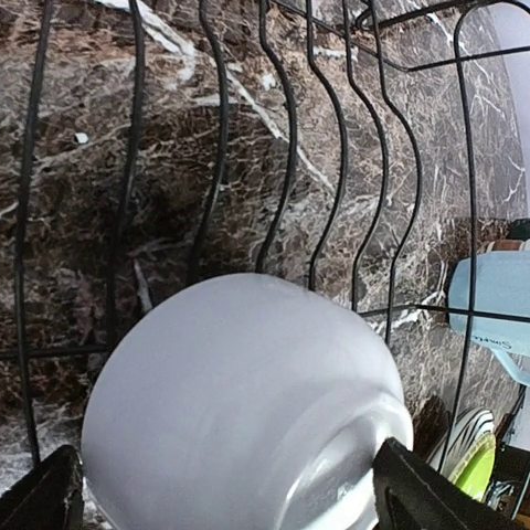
[request] Going 29 cm along the direction the fingers point: short of the light blue mug still? (Y/N)
[reply] N
[request] Is the light blue mug to the gripper's left or to its right?
[reply] right
